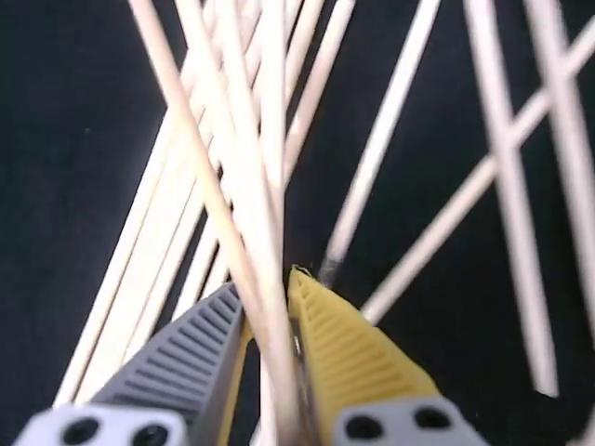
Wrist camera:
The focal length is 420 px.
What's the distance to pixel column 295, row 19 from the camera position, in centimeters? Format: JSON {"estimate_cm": 13.0}
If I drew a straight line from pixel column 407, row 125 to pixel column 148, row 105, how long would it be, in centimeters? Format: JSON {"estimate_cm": 8.4}
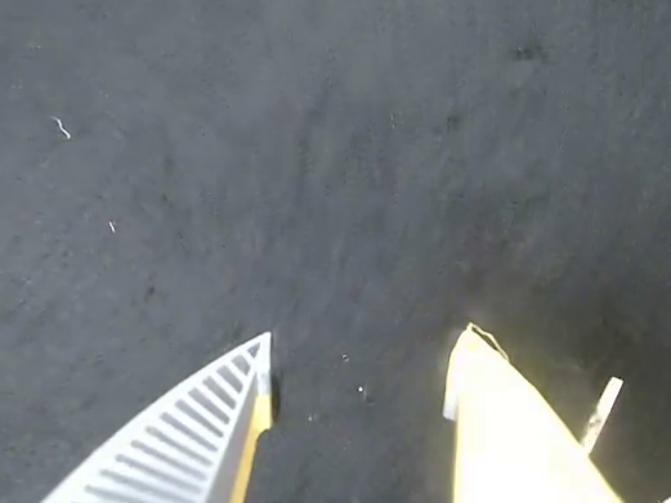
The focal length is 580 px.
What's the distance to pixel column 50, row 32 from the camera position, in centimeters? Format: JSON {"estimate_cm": 25.1}
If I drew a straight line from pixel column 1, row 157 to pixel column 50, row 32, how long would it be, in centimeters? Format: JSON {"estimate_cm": 5.8}
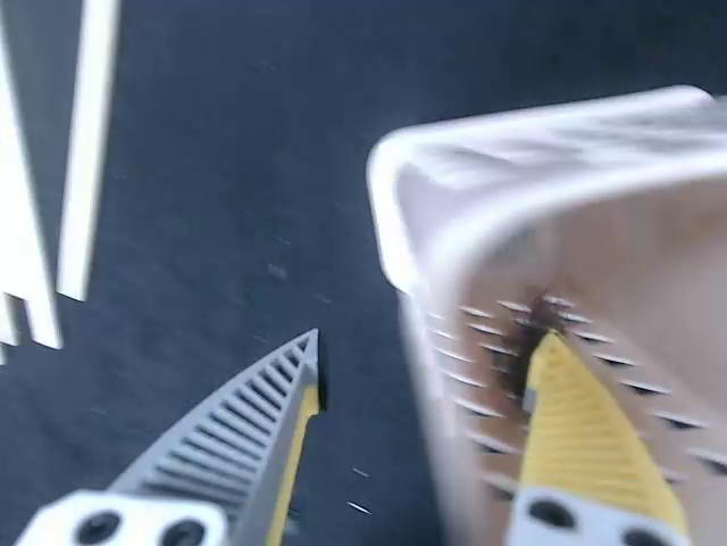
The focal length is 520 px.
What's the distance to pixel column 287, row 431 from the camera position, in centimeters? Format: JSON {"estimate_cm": 10.4}
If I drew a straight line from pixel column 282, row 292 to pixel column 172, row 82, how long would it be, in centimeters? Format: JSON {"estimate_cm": 9.8}
